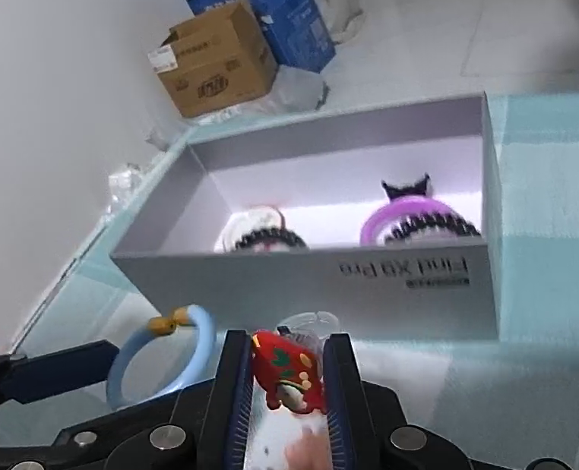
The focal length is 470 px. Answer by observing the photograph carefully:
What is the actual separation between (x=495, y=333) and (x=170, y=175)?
7.71 inches

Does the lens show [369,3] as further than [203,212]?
Yes

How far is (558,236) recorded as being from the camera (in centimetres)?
19.9

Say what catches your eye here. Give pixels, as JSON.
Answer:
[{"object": "clear bracelet", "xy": [289, 373]}]

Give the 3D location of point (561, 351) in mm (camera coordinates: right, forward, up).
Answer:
(109, 162, -47)

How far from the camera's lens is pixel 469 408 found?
16.4 cm

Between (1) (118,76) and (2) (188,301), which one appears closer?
(2) (188,301)

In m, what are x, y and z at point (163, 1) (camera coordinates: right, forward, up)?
(-0.366, 1.209, 0.679)

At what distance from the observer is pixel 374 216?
245 mm

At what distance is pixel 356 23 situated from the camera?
1554 mm

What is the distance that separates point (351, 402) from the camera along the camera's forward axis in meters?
0.090

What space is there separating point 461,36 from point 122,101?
0.993m

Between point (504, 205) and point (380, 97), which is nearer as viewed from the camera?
point (504, 205)

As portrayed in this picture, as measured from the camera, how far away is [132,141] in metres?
1.184

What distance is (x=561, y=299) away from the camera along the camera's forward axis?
17.7cm

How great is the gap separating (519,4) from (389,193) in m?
1.455

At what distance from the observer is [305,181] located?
0.908 feet

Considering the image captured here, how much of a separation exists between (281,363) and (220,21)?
1066 mm
